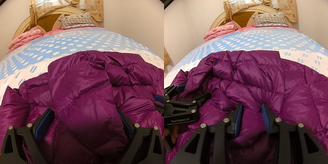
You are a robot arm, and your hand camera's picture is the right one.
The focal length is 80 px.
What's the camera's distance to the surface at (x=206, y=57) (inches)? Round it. 7 in.
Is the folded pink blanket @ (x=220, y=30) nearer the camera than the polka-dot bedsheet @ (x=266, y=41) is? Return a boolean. False
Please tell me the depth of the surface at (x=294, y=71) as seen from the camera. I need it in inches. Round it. 6 in.
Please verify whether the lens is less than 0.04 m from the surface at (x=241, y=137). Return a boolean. False
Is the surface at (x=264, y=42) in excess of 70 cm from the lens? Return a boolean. False
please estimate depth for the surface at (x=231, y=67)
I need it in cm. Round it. 16 cm.
